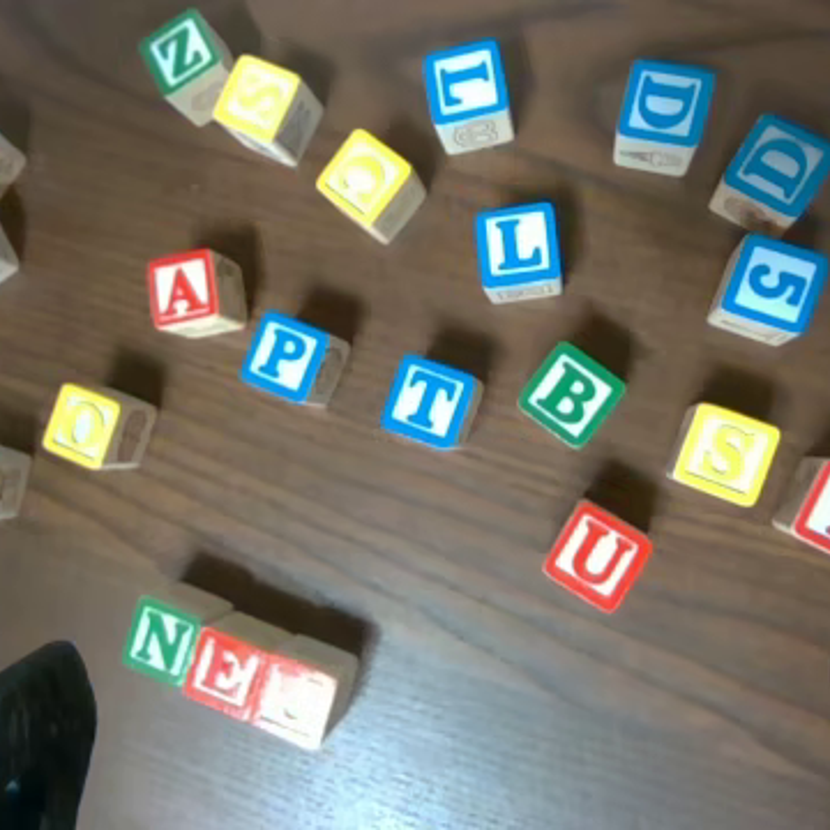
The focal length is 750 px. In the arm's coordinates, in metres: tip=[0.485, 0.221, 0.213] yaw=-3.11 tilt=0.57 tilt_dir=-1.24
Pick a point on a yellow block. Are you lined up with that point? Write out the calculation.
Yellow block: pixel (725, 459)
Going straight down, the gripper lands at: (536, 556)
Error right in the picture ≈ 0.069 m
Error up in the picture ≈ 0.038 m
Picture right, in the arm's axes = (cos(yaw), sin(yaw)) = (cos(-3.11), sin(-3.11)) = (-1.000, -0.032)
Picture up, in the arm's axes = (-sin(yaw), cos(yaw)) = (0.032, -1.000)
Move = error right × picture right + error up × picture up = 0.069 × (-1.000, -0.032) + 0.038 × (0.032, -1.000) = (-0.068, -0.040) m
New position = tip + move = (0.485, 0.221) + (-0.068, -0.040) = (0.417, 0.181) m
Distance to move = √((-0.068)² + (-0.040)²) = 0.079 m
Lined up (within 0.02 m)? 0.079 ≥ 0.02, so no
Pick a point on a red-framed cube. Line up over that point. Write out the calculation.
Red-framed cube: pixel (600, 549)
Going straight down, the gripper lands at: (536, 556)
Error right in the picture ≈ 0.025 m
Error up in the picture ≈ 0.005 m
Picture right, in the arm's axes = (cos(yaw), sin(yaw)) = (cos(-3.11), sin(-3.11)) = (-1.000, -0.032)
Picture up, in the arm's axes = (-sin(yaw), cos(yaw)) = (0.032, -1.000)
Move = error right × picture right + error up × picture up = 0.025 × (-1.000, -0.032) + 0.005 × (0.032, -1.000) = (-0.025, -0.006) m
New position = tip + move = (0.485, 0.221) + (-0.025, -0.006) = (0.460, 0.215) m
Distance to move = √((-0.025)² + (-0.006)²) = 0.026 m
Already lined up (within 0.02 m)? 0.026 ≥ 0.02, so no
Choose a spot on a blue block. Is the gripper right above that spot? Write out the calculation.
Blue block: pixel (432, 395)
Going straight down, the gripper lands at: (536, 556)
Error right in the picture ≈ -0.038 m
Error up in the picture ≈ 0.062 m
Picture right, in the arm's axes = (cos(yaw), sin(yaw)) = (cos(-3.11), sin(-3.11)) = (-1.000, -0.032)
Picture up, in the arm's axes = (-sin(yaw), cos(yaw)) = (0.032, -1.000)
Move = error right × picture right + error up × picture up = -0.038 × (-1.000, -0.032) + 0.062 × (0.032, -1.000) = (0.040, -0.061) m
New position = tip + move = (0.485, 0.221) + (0.040, -0.061) = (0.525, 0.160) m
Distance to move = √(0.040² + (-0.061)²) = 0.073 m
Lined up (within 0.02 m)? 0.073 ≥ 0.02, so no
